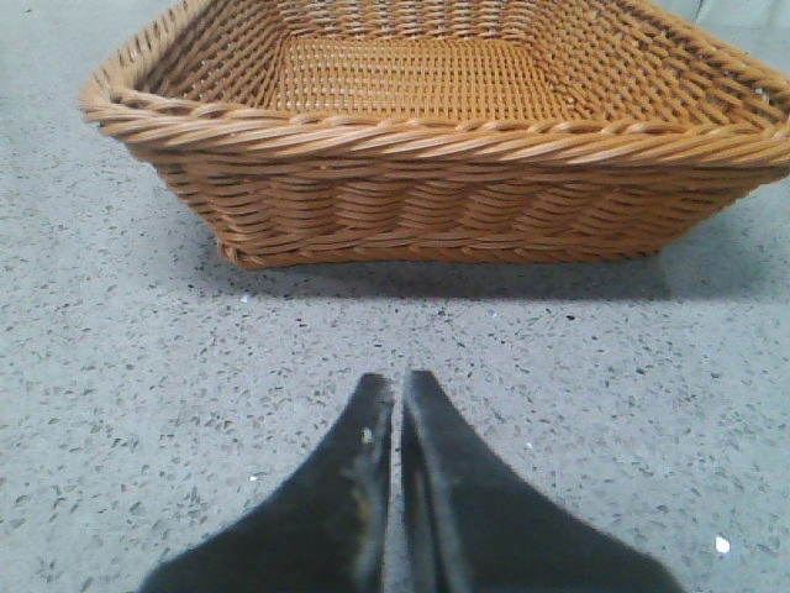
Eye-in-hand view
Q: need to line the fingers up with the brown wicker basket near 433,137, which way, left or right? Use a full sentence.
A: Compared with the jaws, the brown wicker basket near 433,137 is off to the right.
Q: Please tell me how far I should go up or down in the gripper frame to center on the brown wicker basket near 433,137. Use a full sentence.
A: In gripper coordinates, the vertical correction needed to align with the brown wicker basket near 433,137 is 4.7 centimetres up.
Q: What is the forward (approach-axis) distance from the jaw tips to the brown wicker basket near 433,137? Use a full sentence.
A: The forward distance from the fingertips along the tool axis to the brown wicker basket near 433,137 is 7.3 centimetres.
